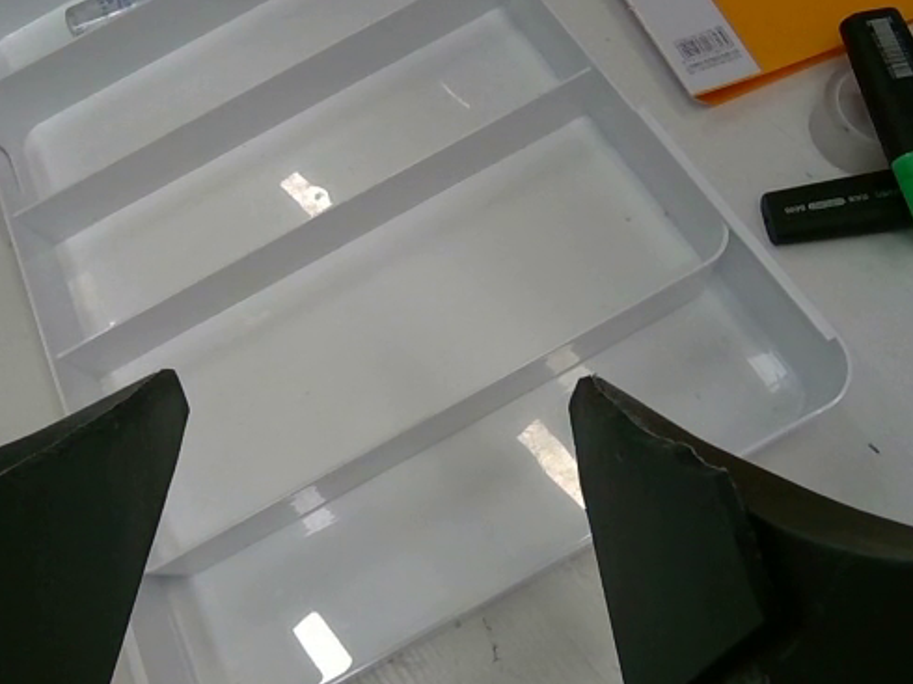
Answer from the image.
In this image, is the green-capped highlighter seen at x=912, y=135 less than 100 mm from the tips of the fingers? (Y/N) N
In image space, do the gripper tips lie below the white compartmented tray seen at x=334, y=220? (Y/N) Y
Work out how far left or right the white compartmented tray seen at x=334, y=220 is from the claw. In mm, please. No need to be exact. 26 to the left
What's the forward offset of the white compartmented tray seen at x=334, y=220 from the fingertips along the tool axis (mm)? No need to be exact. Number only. 153
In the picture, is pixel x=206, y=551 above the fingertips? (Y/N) N
